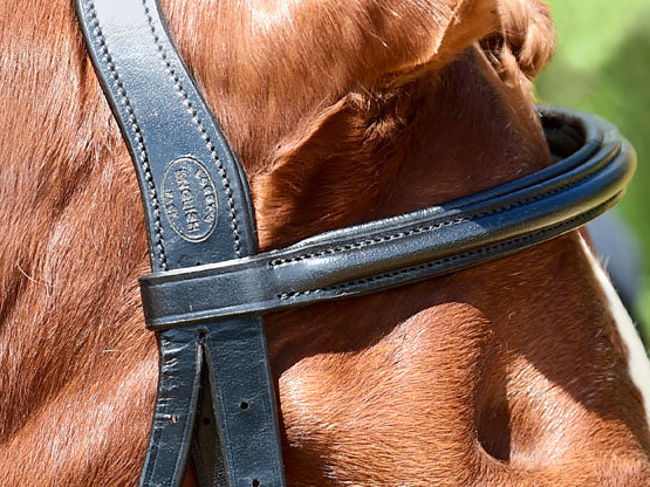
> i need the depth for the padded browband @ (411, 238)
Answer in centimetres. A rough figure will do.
approx. 66cm
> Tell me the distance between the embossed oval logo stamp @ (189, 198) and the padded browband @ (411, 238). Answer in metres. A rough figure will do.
approx. 0.07m
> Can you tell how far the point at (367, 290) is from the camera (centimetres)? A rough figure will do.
approx. 66cm
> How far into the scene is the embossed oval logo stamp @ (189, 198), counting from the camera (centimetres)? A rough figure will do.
approx. 65cm
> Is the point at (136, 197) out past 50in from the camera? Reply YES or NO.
NO
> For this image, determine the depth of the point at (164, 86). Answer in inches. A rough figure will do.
approx. 26in
